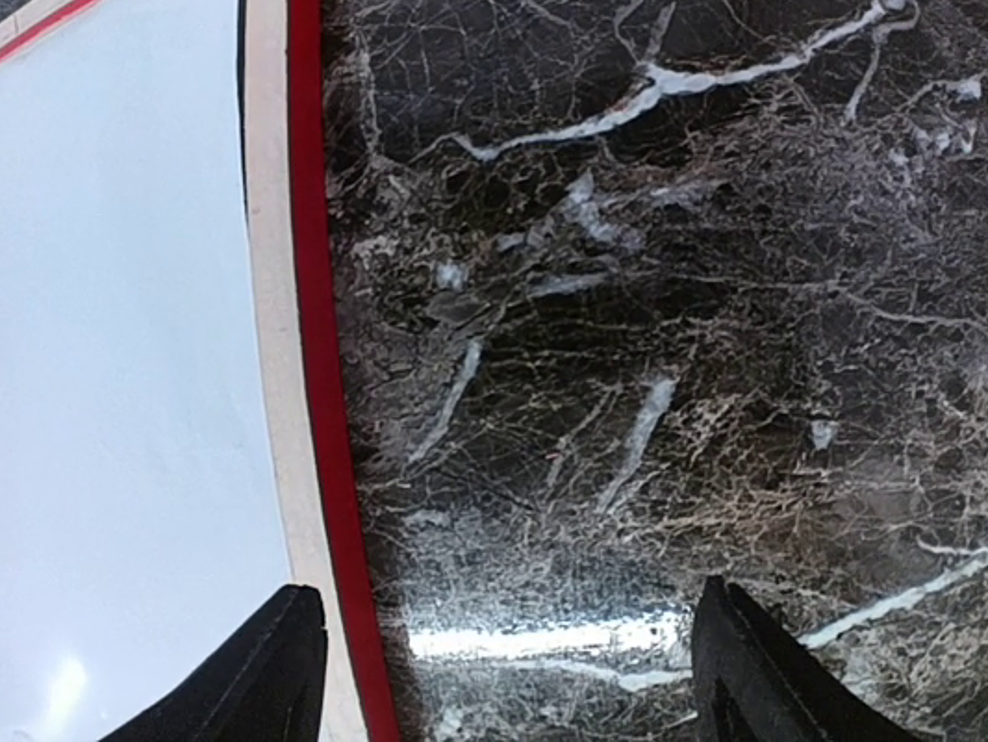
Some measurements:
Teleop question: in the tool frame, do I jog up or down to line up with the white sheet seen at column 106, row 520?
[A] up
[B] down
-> B
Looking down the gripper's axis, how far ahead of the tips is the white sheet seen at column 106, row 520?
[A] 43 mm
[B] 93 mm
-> B
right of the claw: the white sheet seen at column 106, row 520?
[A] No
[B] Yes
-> A
